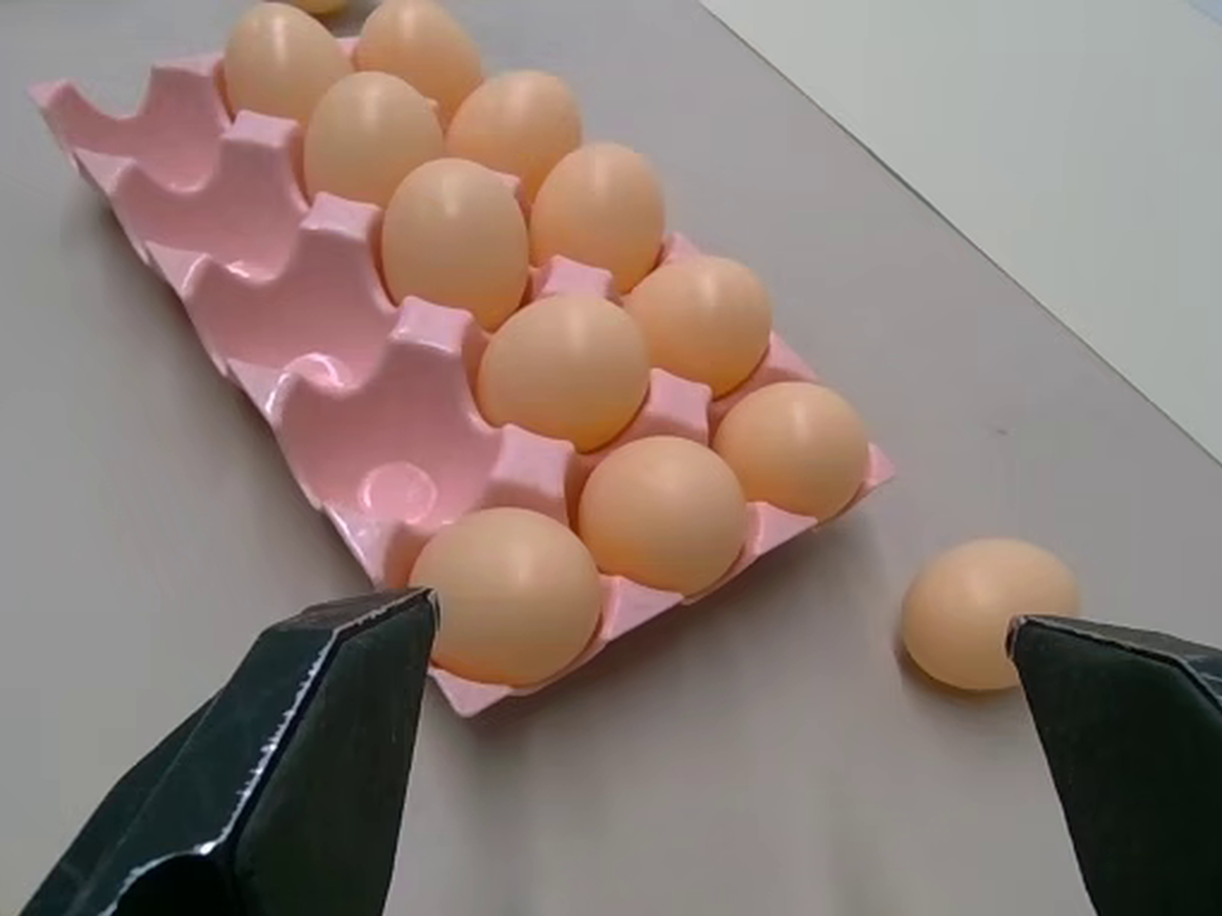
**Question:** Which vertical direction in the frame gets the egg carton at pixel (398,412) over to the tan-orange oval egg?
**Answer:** up

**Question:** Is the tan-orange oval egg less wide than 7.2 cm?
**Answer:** yes

